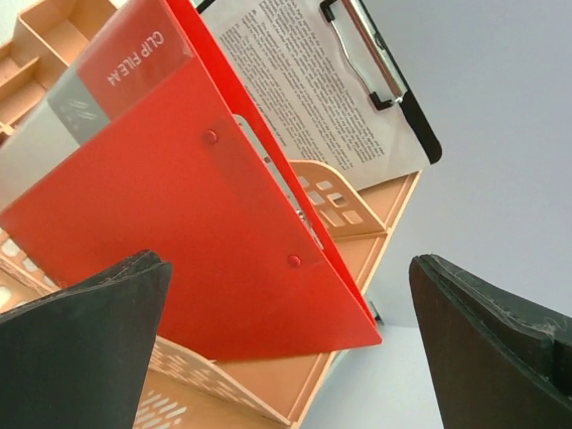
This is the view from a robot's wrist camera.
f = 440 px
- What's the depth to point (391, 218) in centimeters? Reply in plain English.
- From the look of it, point (391, 218) is 36.6 cm from the camera.
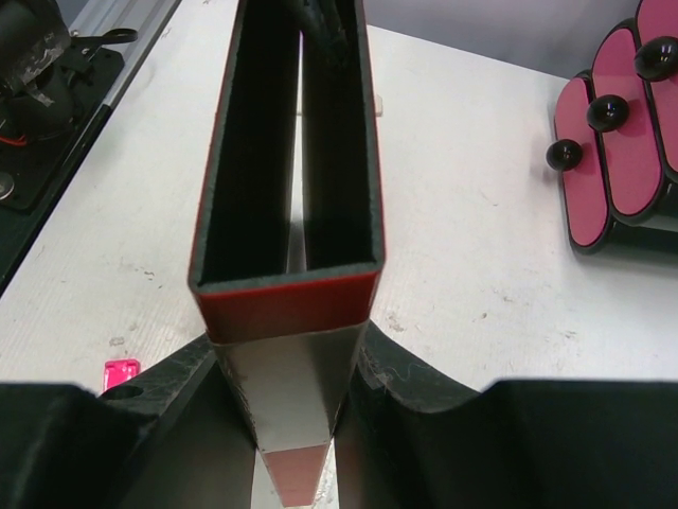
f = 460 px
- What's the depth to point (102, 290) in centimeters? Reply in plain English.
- From the look of it, point (102, 290) is 37.8 cm from the camera.
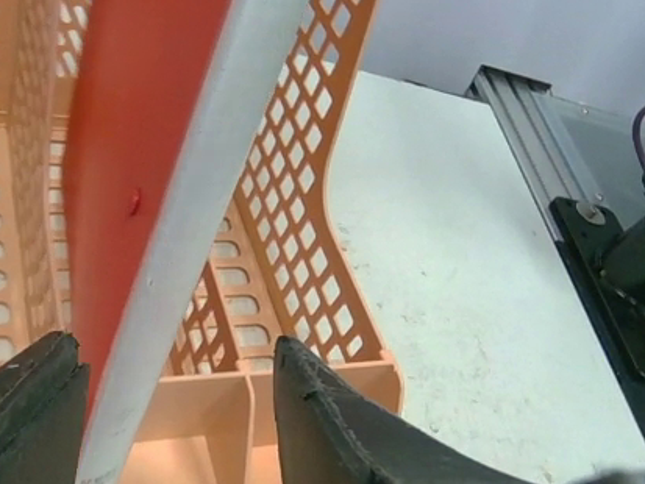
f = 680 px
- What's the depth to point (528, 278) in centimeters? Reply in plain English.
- From the look of it, point (528, 278) is 60.1 cm from the camera.
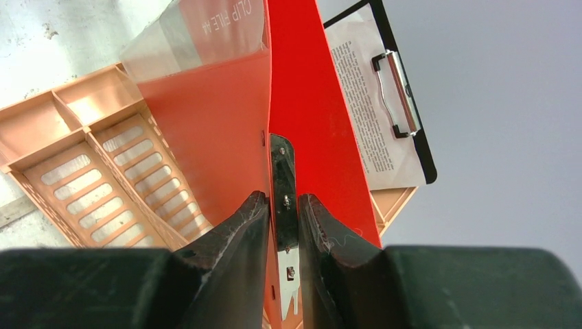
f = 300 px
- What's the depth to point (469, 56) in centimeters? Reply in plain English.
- From the look of it, point (469, 56) is 37.4 cm from the camera.
